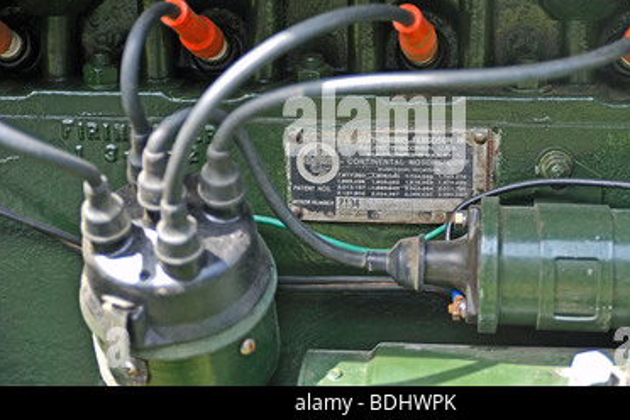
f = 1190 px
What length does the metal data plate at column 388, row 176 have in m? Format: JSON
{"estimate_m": 0.095}
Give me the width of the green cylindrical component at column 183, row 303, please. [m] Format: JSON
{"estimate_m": 0.080}
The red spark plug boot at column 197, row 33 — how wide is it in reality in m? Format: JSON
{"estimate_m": 0.017}
